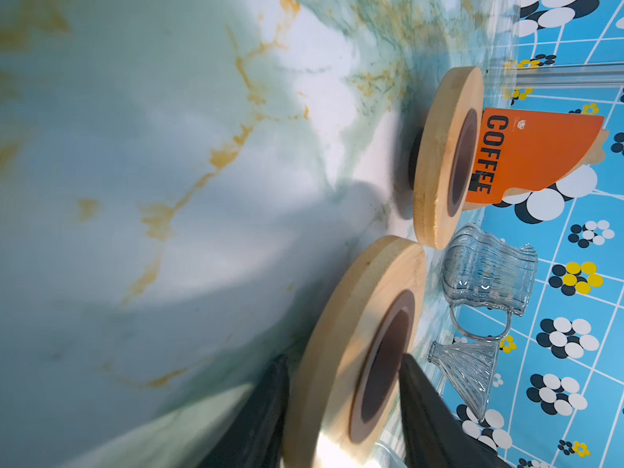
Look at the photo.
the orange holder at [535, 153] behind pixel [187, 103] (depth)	215 millimetres
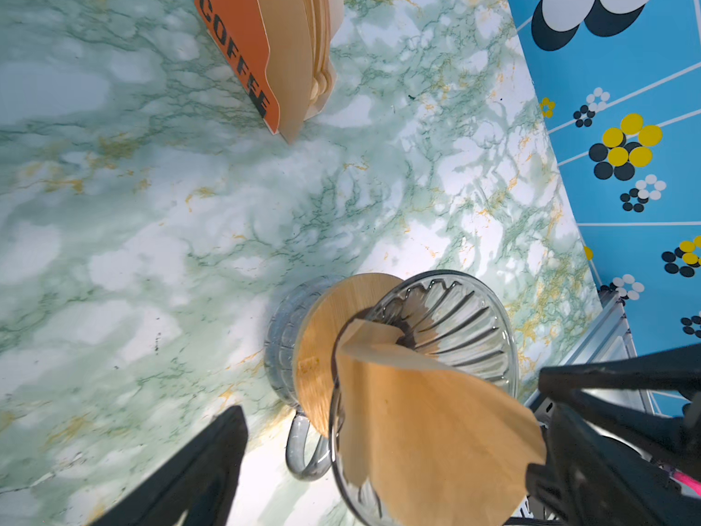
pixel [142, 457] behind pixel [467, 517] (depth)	135 millimetres
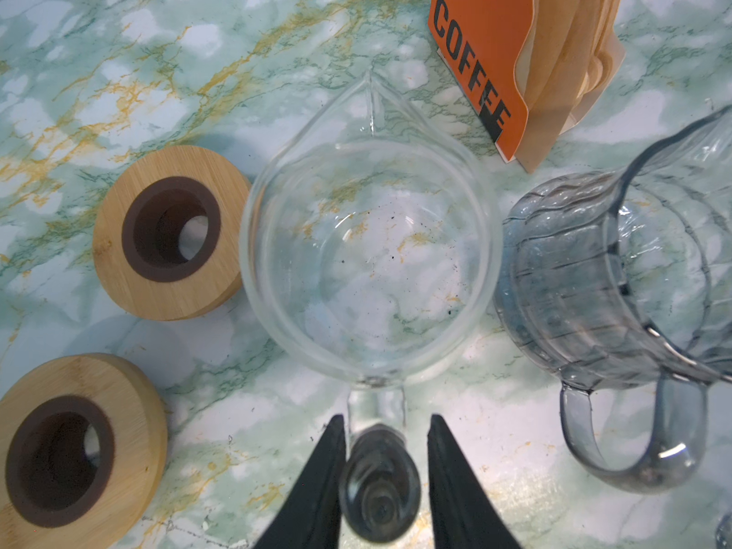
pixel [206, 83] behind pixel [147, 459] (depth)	51 millimetres
